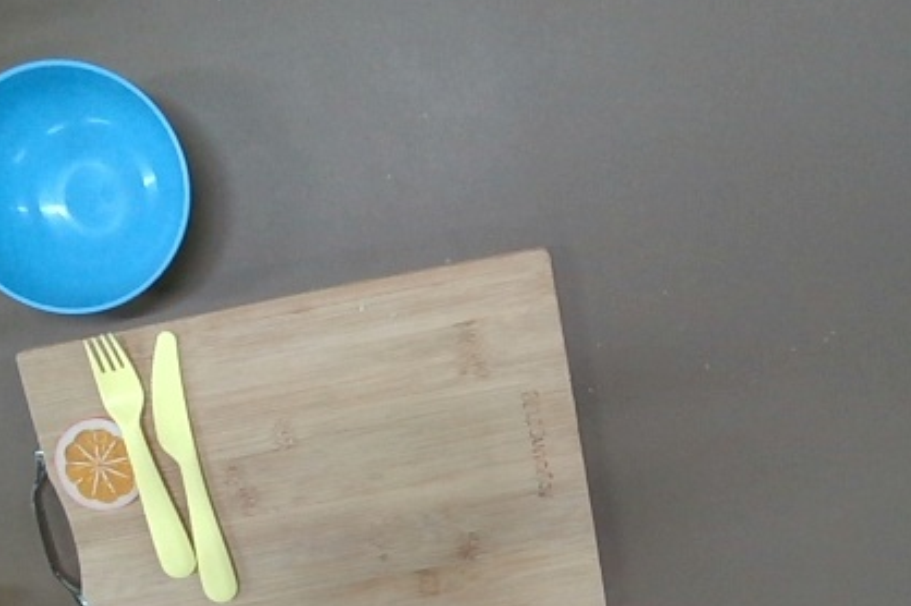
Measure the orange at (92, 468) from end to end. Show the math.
Physical size ≈ 5.6 cm
Endpoints: (79, 424), (105, 509)
Size in pixels = √((105 - 79)² + (509 - 424)²) = 89 px
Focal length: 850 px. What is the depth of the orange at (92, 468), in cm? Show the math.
Distance = focal length × physical size / size in pixels = 850 × 5.6 / 89 = 53.5 cm
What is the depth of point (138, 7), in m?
0.488
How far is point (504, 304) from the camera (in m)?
0.507
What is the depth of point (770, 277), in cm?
51.9
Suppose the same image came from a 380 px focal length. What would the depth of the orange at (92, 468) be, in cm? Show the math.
Distance = focal length × physical size / size in pixels = 380 × 5.6 / 89 = 23.9 cm
